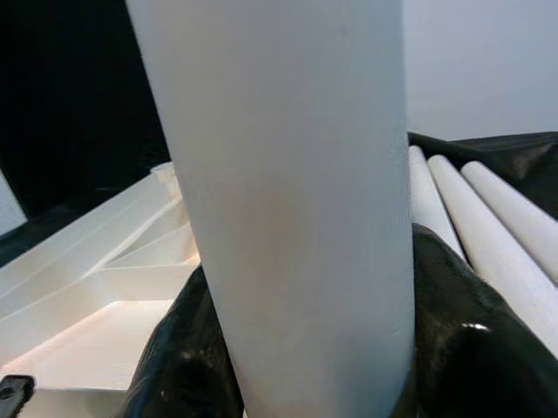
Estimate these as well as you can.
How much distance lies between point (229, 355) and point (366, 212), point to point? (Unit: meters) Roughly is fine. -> About 0.03 m
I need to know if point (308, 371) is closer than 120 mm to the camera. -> Yes
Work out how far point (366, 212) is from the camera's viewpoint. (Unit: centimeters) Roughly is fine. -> About 5 cm
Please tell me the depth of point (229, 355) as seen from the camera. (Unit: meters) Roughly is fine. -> About 0.06 m
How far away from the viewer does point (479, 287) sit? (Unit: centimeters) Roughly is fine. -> About 6 cm
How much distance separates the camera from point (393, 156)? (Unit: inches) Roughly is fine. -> About 2 in
